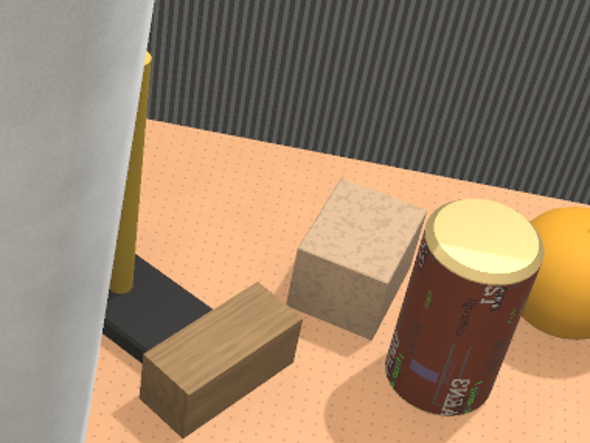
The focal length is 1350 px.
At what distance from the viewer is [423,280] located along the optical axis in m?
0.75

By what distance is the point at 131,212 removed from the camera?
2.535 ft

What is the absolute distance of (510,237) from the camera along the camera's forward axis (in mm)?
745

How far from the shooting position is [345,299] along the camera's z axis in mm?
826

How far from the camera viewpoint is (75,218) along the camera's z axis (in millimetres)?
367

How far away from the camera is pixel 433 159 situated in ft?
4.25

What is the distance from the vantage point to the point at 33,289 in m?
0.38

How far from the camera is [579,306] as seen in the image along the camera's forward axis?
0.82 m

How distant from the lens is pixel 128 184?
757 millimetres
